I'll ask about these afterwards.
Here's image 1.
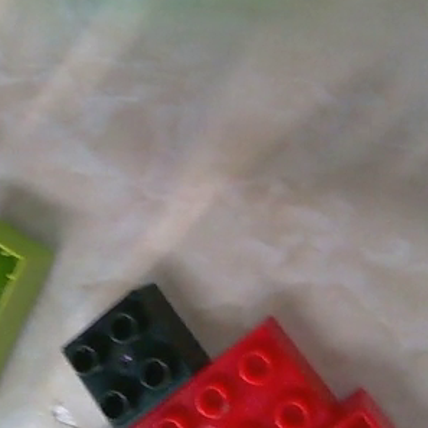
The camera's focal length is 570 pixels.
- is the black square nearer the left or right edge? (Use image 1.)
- left
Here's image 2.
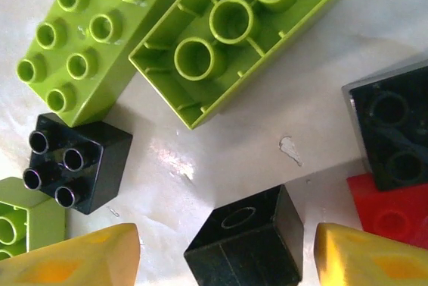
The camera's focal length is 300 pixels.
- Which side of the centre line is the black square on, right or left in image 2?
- right
